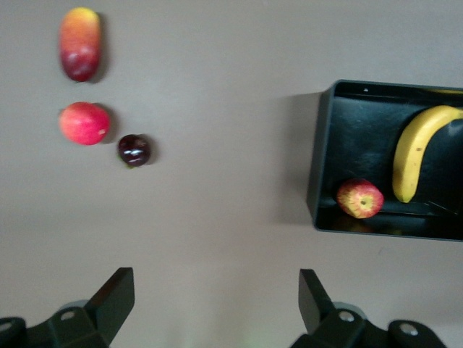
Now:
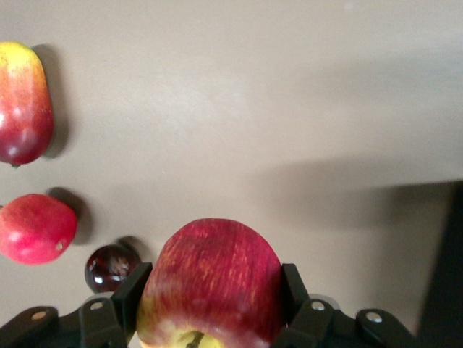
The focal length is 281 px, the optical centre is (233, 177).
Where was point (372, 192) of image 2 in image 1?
[281, 101]
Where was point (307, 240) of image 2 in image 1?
[249, 131]
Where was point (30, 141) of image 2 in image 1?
[88, 67]
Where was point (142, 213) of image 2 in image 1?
[151, 119]
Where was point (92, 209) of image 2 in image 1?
[118, 118]
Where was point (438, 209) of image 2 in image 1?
[313, 110]
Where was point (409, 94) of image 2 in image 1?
[295, 49]
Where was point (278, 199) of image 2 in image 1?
[232, 106]
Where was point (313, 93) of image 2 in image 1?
[250, 47]
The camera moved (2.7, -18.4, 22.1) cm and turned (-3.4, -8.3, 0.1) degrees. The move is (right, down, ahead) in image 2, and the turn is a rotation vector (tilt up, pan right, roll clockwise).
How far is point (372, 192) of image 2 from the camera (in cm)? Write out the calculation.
Same point in image 1: (281, 101)
Lens distortion: small
Corrected for the turn = (281, 101) rotated by (3.4, 8.3, -0.1) degrees = (325, 79)
Shift in y = 79 - 192 = -113 px
Pixels from centre = 79 - 177 = -98 px
Depth = (focal length * move down - pixels from centre * move ahead) / shift = (281 * (-18.4) - (-98) * 22.1) / (-113) = (-5170.4 - (-2165.8)) / (-113) = -3004.6 / (-113) = 26.6 cm
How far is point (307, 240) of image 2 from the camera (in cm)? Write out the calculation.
Same point in image 1: (249, 131)
Lens distortion: small
Corrected for the turn = (249, 131) rotated by (3.4, 8.3, -0.1) degrees = (291, 113)
Shift in y = 113 - 240 = -127 px
Pixels from centre = 113 - 177 = -64 px
Depth = (focal length * move down - pixels from centre * move ahead) / shift = (281 * (-18.4) - (-64) * 22.1) / (-127) = (-5170.4 - (-1414.4)) / (-127) = -3756 / (-127) = 29.6 cm
